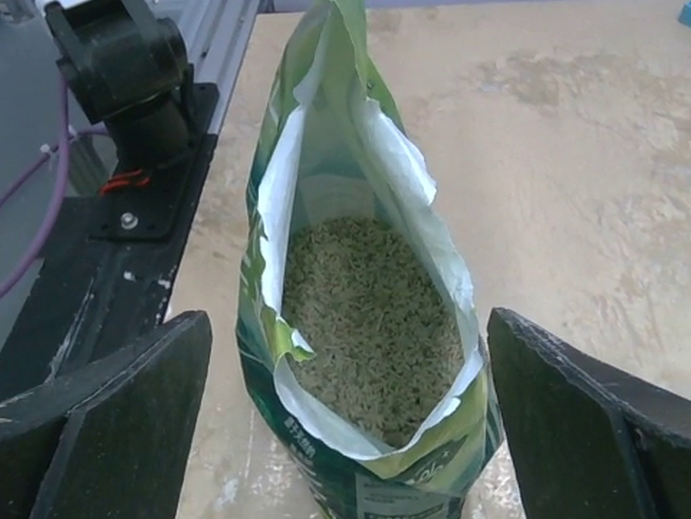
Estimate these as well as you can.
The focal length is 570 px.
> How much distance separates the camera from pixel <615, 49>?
Roughly 55.5 cm.
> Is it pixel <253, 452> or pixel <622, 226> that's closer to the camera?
Pixel <253, 452>, I think.
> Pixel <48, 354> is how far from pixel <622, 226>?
I'd say 42.9 cm.
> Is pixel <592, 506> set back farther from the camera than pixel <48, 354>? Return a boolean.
false
